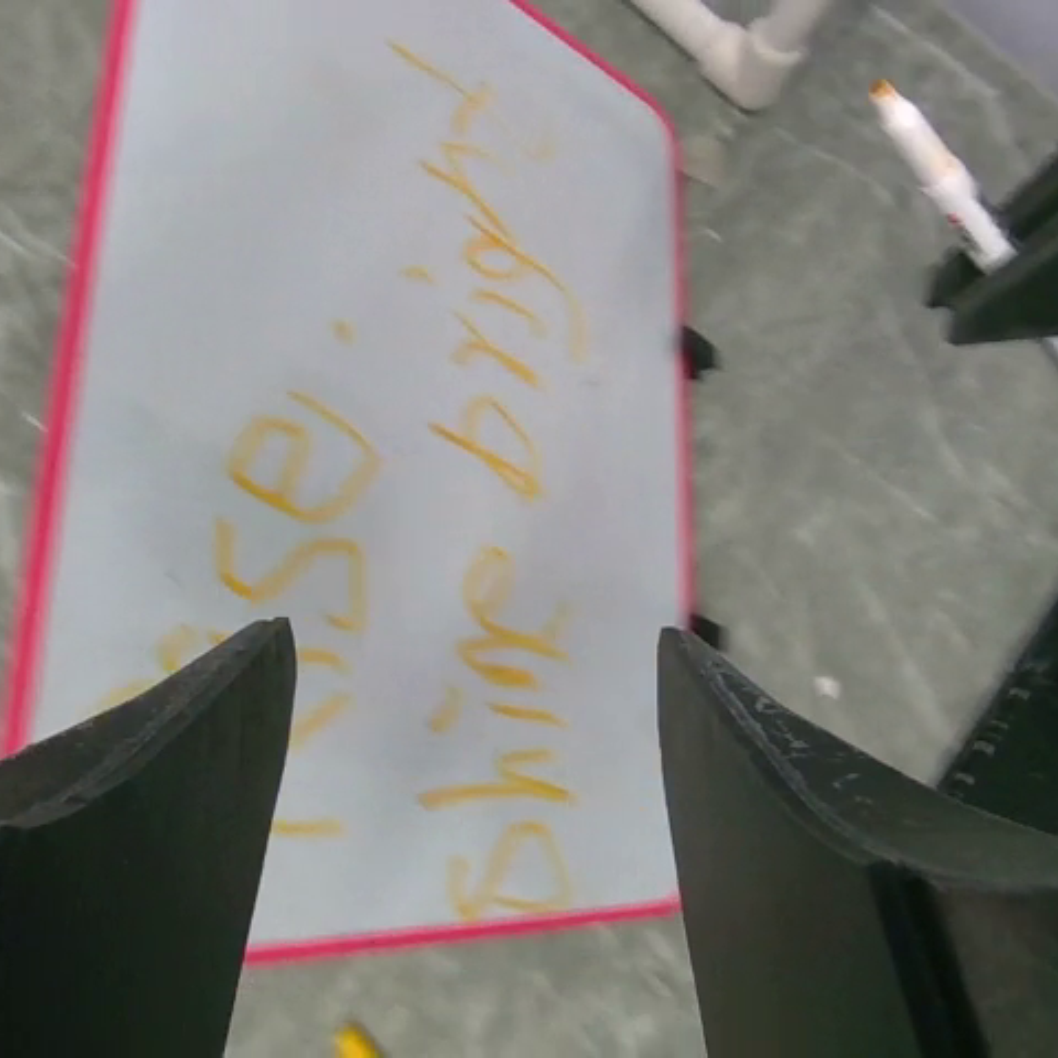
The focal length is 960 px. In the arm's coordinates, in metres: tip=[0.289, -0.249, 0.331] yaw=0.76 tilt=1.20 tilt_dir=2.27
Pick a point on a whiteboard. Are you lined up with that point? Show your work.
Whiteboard: at (362, 452)
Spot straight below the gripper: (408, 757)
Offset right in the picture ≈ -0.023 m
Offset up in the picture ≈ 0.106 m
Picture right, in the arm's axes = (cos(yaw), sin(yaw)) = (cos(0.76), sin(0.76)) = (0.725, 0.689)
Picture up, in the arm's axes = (-sin(yaw), cos(yaw)) = (-0.689, 0.725)
Move = offset right × picture right + offset up × picture up = -0.023 × (0.725, 0.689) + 0.106 × (-0.689, 0.725) = (-0.090, 0.061) m
Goal = tip + move = (0.289, -0.249) + (-0.090, 0.061) = (0.199, -0.188) m
Length of the move = √((-0.090)² + 0.061²) = 0.109 m
Lined up (within 0.02 m)? 0.109 ≥ 0.02, so no
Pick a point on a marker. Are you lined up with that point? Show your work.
Marker: at (946, 181)
Spot straight below the gripper: (408, 757)
Offset right in the picture ≈ 0.109 m
Offset up in the picture ≈ 0.116 m
Picture right, in the arm's axes = (cos(yaw), sin(yaw)) = (cos(0.76), sin(0.76)) = (0.725, 0.689)
Picture up, in the arm's axes = (-sin(yaw), cos(yaw)) = (-0.689, 0.725)
Move = offset right × picture right + offset up × picture up = 0.109 × (0.725, 0.689) + 0.116 × (-0.689, 0.725) = (-0.001, 0.159) m
Goal = tip + move = (0.289, -0.249) + (-0.001, 0.159) = (0.288, -0.090) m
Length of the move = √((-0.001)² + 0.159²) = 0.159 m
Lined up (within 0.02 m)? 0.159 ≥ 0.02, so no
